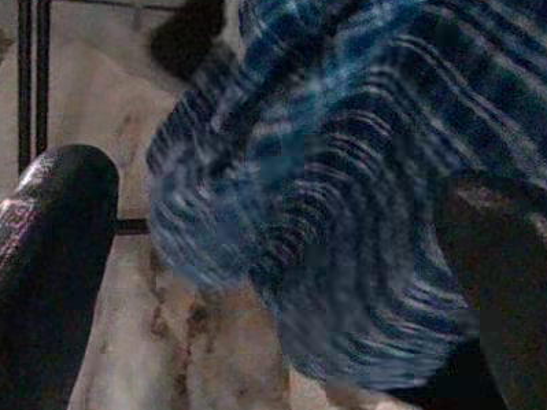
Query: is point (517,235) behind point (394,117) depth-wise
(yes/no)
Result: no
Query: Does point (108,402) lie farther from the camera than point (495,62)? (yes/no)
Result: yes
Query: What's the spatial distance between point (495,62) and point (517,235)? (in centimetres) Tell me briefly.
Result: The direct distance between point (495,62) and point (517,235) works out to 7.8 centimeters.
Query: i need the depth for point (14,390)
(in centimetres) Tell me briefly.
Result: Looking through the camera, point (14,390) is about 6.2 centimeters away.
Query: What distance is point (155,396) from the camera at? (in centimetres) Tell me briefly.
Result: The distance between the lens and point (155,396) is 73.6 centimeters.
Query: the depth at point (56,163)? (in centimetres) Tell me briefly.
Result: Measured from the camera, point (56,163) is 8.6 centimeters away.
